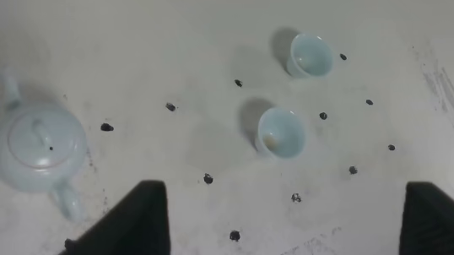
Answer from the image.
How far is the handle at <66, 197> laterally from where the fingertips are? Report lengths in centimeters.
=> 18.4 cm to the left.
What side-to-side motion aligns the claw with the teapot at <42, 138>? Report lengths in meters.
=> 0.182 m to the left.
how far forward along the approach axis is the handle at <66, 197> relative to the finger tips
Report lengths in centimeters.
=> About 27.2 cm.
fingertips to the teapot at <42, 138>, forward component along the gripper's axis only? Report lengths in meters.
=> About 0.249 m.
